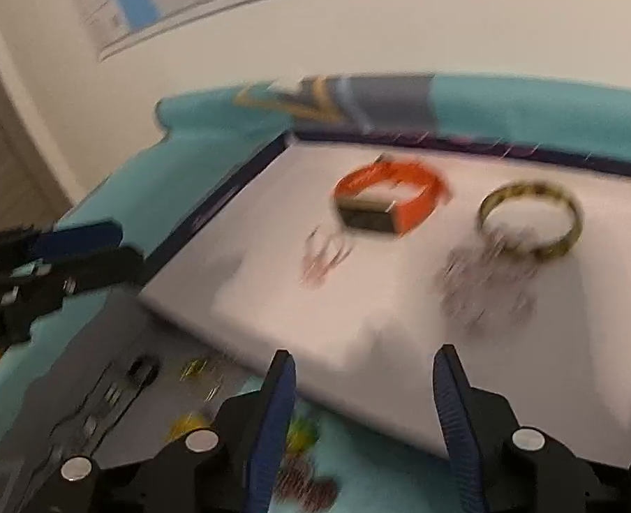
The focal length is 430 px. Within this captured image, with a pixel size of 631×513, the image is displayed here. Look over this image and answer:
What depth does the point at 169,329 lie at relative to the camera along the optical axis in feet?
0.875

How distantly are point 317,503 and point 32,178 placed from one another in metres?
1.463

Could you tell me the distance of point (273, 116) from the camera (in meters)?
0.447

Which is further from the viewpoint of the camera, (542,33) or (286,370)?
(542,33)

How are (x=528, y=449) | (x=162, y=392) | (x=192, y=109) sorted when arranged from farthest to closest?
(x=192, y=109) > (x=162, y=392) > (x=528, y=449)

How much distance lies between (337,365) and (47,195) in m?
1.436

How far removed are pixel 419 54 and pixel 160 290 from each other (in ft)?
0.889

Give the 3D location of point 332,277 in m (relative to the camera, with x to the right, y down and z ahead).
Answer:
(0.010, 0.012, 0.247)

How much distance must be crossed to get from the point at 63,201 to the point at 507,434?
61.55 inches

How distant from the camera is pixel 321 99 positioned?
0.391m

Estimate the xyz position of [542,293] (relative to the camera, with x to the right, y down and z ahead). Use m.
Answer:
(0.111, 0.018, 0.188)

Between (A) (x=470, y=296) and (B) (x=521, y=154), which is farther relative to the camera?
(B) (x=521, y=154)

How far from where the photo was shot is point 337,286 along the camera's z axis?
241 mm

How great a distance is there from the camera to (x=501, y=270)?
0.667ft

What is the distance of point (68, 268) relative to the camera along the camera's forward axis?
0.543 feet

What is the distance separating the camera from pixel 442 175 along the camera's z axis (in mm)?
254

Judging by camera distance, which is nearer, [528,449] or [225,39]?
[528,449]

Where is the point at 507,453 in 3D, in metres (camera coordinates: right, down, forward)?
(0.036, 0.039, 0.071)

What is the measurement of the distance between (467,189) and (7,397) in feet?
1.277

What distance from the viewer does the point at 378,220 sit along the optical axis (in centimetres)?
24.9

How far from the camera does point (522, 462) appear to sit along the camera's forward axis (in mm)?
67

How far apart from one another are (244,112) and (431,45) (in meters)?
0.240

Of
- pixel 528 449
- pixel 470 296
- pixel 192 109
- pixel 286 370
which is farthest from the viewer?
pixel 192 109
